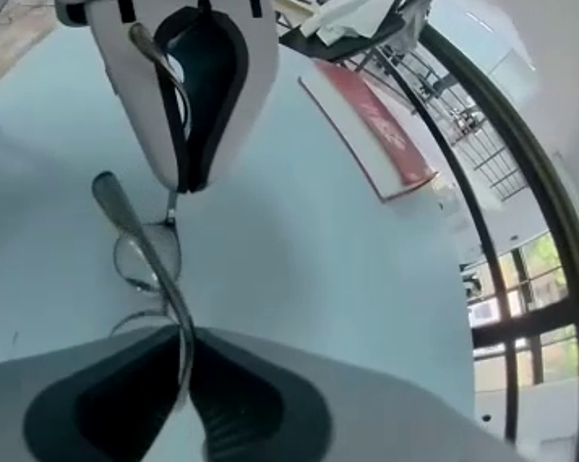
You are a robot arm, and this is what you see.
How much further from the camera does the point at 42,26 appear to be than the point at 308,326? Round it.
58 centimetres
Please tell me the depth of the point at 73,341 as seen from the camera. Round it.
11 centimetres
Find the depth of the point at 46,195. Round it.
13 centimetres
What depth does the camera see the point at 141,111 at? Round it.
9 centimetres
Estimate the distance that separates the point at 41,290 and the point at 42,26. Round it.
229 centimetres
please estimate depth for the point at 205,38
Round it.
11 centimetres
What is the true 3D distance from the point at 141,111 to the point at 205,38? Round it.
6 centimetres
